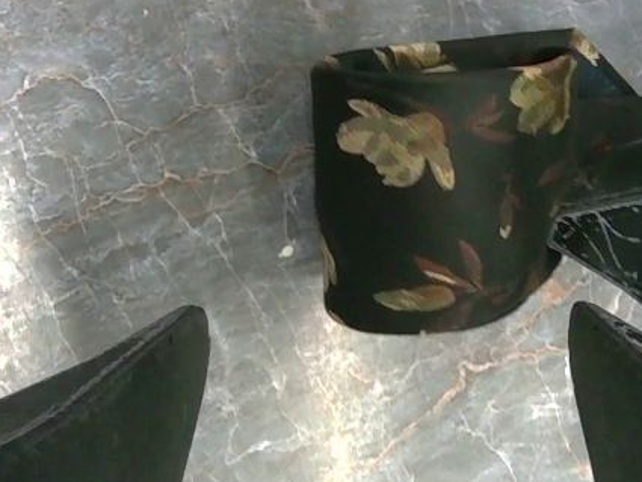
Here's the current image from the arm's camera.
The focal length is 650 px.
<question>how far is the surface at (259, 478) from the surface at (30, 324) in real life
No need to be exact.</question>
<answer>Approximately 9 centimeters</answer>
<question>Please give distance of the surface at (53, 253) from the surface at (111, 21). No need to be exact.</question>
<answer>Approximately 7 centimeters</answer>
<question>So is the surface at (27, 366) further from the camera than 9 centimeters, would you say?</question>
<answer>Yes</answer>
<question>Camera-to-surface at (111, 21) range? No need to be exact.</question>
<answer>Approximately 19 centimeters</answer>
<question>Find the distance between the surface at (89, 166) and the camera. No need to be exact.</question>
<answer>Approximately 19 centimeters</answer>
<question>From the camera, how far is the surface at (259, 478)? No need to be exact.</question>
<answer>Approximately 22 centimeters</answer>
<question>How distant is the surface at (89, 166) from the surface at (27, 366)? No need to be exact.</question>
<answer>Approximately 6 centimeters</answer>
